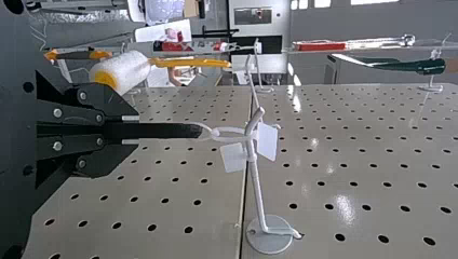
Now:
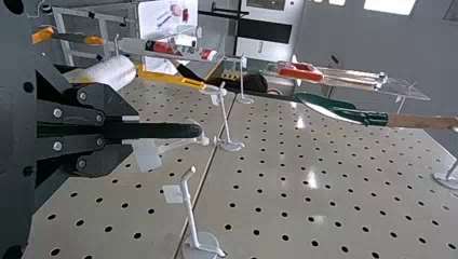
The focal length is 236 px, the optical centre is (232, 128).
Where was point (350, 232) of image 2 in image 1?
[440, 191]
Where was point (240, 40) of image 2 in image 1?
[234, 57]
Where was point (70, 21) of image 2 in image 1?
[71, 61]
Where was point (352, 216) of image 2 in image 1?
[434, 175]
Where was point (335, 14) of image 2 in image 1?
[324, 16]
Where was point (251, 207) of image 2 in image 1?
[312, 182]
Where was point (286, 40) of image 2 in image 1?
[279, 50]
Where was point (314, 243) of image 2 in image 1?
[405, 208]
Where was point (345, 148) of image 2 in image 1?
[389, 114]
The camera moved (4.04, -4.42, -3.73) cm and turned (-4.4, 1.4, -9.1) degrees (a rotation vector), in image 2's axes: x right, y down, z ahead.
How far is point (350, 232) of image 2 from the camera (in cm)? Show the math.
Same point in image 1: (440, 191)
Lens distortion: small
Corrected for the turn = (440, 191) rotated by (4.4, -1.4, 9.1) degrees = (415, 201)
Parallax in x = 415 - 350 = 65 px
Pixels from centre = 415 - 232 = 183 px
Depth = (focal length * move right - pixels from centre * move ahead) / parallax = (236 * 4.04 - 183 * (-3.73)) / 65 = (953.44 - (-682.59)) / 65 = 1636.03 / 65 = 25.2 cm
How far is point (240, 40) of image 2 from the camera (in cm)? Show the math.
Same point in image 1: (234, 57)
Lens distortion: small
Corrected for the turn = (234, 57) rotated by (4.4, -1.4, 9.1) degrees = (241, 38)
Parallax in y = 38 - 40 = -2 px, too small to triangulate
Estimated depth ~ 648.4 cm
